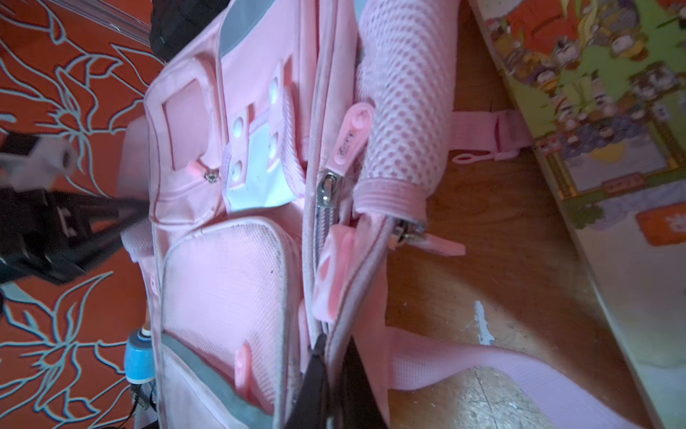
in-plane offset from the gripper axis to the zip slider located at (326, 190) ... 2 millimetres left, 50 millimetres up
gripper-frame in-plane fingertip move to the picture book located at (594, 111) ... 127 millimetres right, 74 millimetres up
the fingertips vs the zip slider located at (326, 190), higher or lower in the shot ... lower
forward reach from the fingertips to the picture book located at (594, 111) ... 59 millimetres
